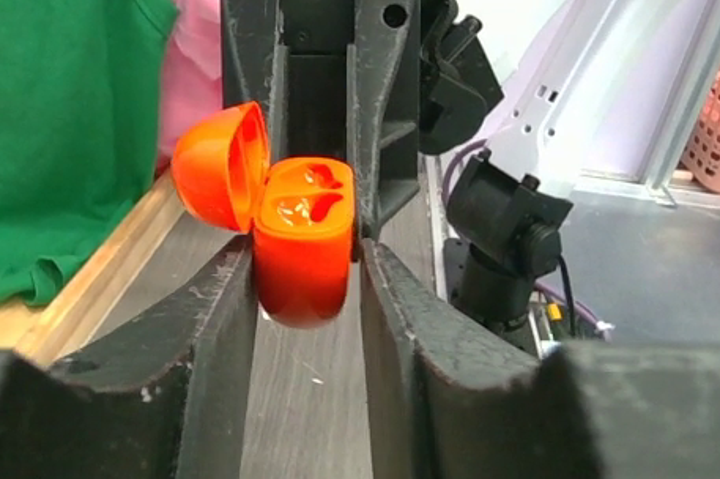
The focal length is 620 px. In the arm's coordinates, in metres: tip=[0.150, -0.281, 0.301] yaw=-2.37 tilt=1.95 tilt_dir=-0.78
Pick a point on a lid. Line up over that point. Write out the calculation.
Lid: at (218, 169)
Going straight down, the gripper lands at: (306, 249)
Gap right in the picture ≈ -0.019 m
Gap up in the picture ≈ -0.012 m, ignoring height (the point only appears above the landing spot because of the viewpoint)
Picture right, in the arm's axes = (cos(yaw), sin(yaw)) = (cos(-2.37), sin(-2.37)) = (-0.717, -0.697)
Picture up, in the arm's axes = (-sin(yaw), cos(yaw)) = (0.697, -0.717)
Move = gap right × picture right + gap up × picture up = -0.019 × (-0.717, -0.697) + (-0.012) × (0.697, -0.717) = (0.005, 0.022) m
New position = tip + move = (0.150, -0.281) + (0.005, 0.022) = (0.155, -0.259) m
Distance to move = √(0.005² + 0.022²) = 0.023 m
Lined up already (within 0.02 m)? 0.023 ≥ 0.02, so no
